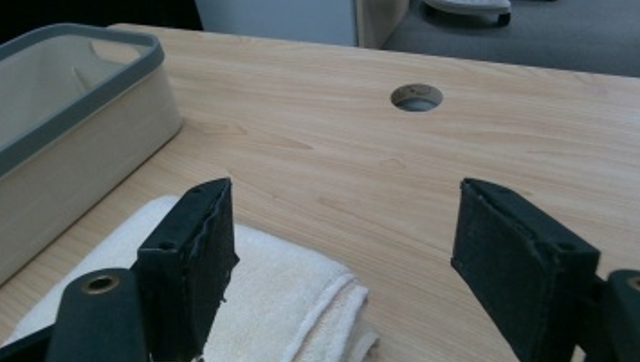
- Report the point-to-point distance between the folded white towel near (274, 316) and the spot at pixel (401, 8). I need it in centimeters.
- about 186.0 cm
- Could you estimate how far the folded white towel near (274, 316) is from the camera (centimeters)?
- about 18.3 cm
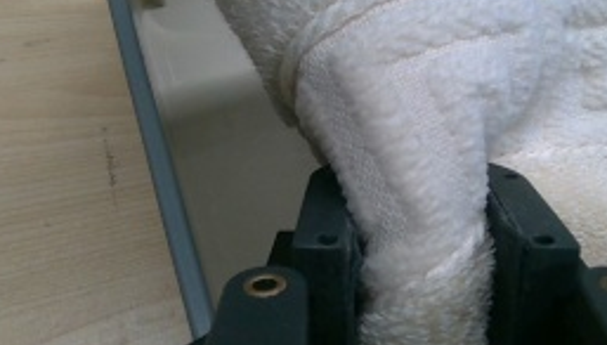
- Report the point-to-point distance between the spot at pixel (98, 246) and the towel near (475, 93). I need it in centimeters.
- about 15.8 cm
- Could you estimate how far the towel near (475, 93) is from the camera (centimeters)?
- about 9.1 cm
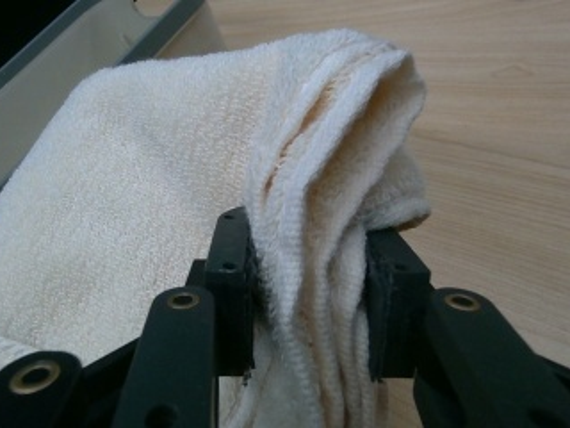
- Report the point-to-point distance between the spot at pixel (360, 393) and the towel near (316, 222). I need it in centimeters.
- about 3.9 cm
- Could you estimate how far the towel near (316, 222) is from the camera (centimeters)?
- about 8.1 cm
